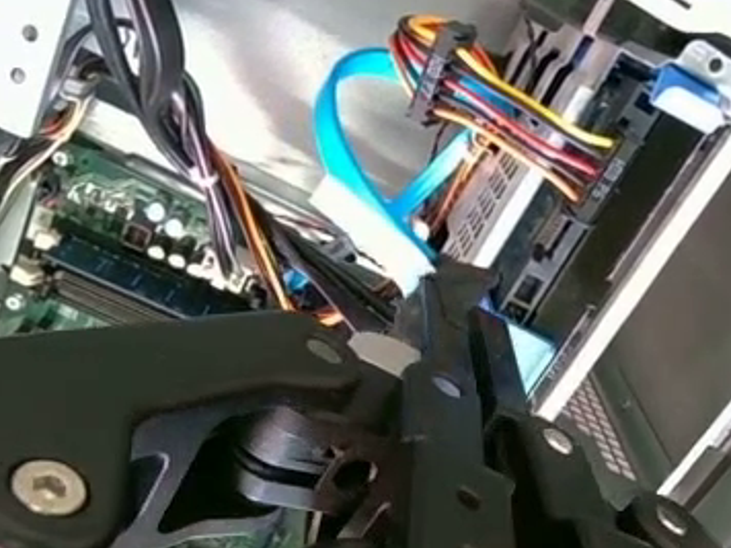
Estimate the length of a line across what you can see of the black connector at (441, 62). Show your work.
True span ≈ 2.4 cm
Endpoints: (414, 117), (462, 22)
Apparent span = √((462 - 414)² + (117 - 22)²) = 106 px
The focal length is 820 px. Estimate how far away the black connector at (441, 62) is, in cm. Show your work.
Depth = focal length × true span / apparent span = 820 × 2.4 / 106 = 18.6 cm
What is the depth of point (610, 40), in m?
0.21
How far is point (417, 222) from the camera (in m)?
0.29
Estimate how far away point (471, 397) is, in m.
0.12
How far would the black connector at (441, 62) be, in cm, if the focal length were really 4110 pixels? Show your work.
Depth = focal length × true span / apparent span = 4110 × 2.4 / 106 = 93.1 cm
